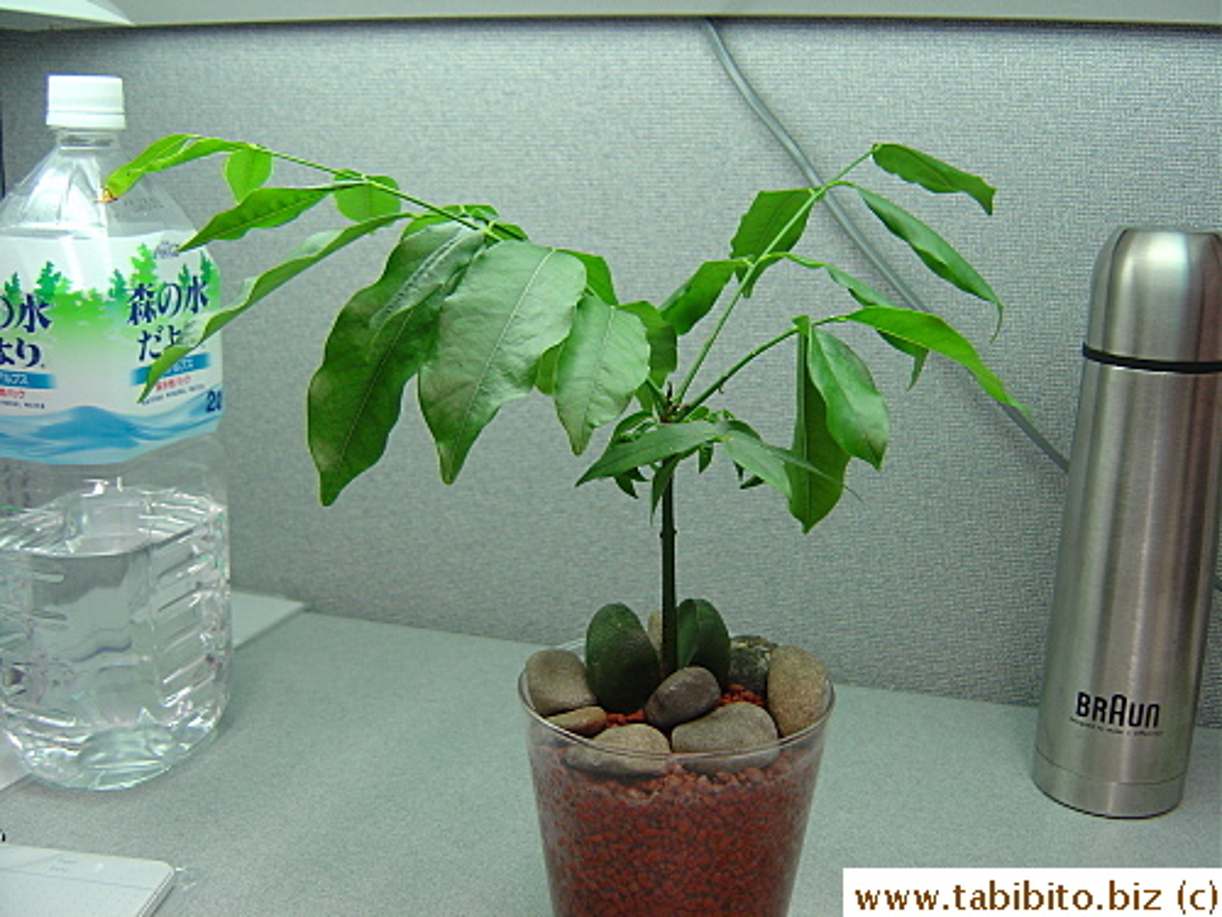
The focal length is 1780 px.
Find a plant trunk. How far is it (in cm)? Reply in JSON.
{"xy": [670, 585], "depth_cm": 62.9}
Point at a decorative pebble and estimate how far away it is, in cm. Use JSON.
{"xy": [729, 737], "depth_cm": 59.2}
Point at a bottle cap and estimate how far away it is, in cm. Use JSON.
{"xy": [84, 101], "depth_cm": 74.9}
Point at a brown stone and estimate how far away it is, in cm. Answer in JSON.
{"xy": [795, 688], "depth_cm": 62.4}
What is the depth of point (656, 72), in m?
0.838
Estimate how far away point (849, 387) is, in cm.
55.3
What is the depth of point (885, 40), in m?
0.803
